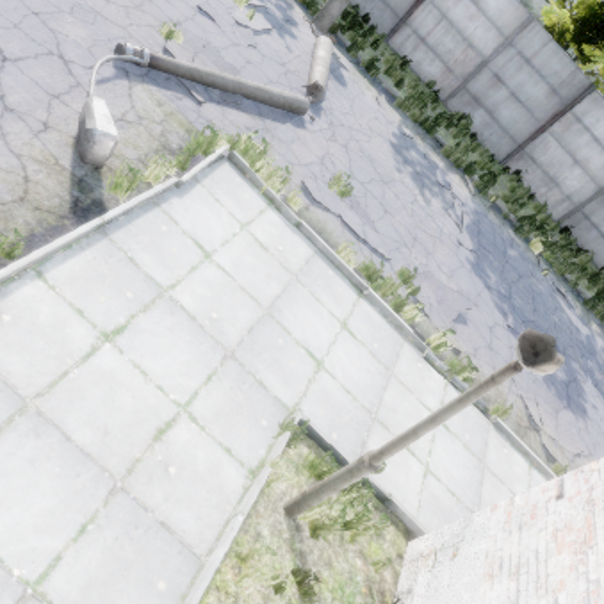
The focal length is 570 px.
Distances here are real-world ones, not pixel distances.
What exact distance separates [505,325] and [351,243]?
4.81 meters

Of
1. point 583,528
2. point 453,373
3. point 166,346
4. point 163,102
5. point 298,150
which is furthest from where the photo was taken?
point 298,150

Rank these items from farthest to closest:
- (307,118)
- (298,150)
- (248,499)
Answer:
(307,118) → (298,150) → (248,499)

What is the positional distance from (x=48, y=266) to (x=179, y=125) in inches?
143

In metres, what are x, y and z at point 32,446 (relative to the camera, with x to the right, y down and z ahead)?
(-2.14, 1.14, 4.68)

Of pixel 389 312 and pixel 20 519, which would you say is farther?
pixel 389 312

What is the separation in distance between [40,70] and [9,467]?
5.10m

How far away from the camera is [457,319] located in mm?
10696

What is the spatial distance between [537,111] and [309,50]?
8817 millimetres

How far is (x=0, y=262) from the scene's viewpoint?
5.38m

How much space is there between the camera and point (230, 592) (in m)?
5.04

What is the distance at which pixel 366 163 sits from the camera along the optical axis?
39.8 feet

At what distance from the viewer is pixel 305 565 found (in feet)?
18.6

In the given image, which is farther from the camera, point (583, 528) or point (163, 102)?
point (163, 102)

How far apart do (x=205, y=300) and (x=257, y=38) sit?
25.7 feet

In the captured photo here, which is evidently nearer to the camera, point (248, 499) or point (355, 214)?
point (248, 499)

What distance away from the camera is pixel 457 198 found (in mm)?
14492

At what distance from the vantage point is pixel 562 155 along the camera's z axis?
18.6 metres

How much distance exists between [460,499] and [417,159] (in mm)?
9208

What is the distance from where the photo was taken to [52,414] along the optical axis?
4.92 meters

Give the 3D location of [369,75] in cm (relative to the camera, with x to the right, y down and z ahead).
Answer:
(193, -641, 1577)

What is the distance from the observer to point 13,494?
4405mm

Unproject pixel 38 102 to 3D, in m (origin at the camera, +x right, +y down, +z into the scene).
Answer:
(-3.15, -2.41, 6.85)
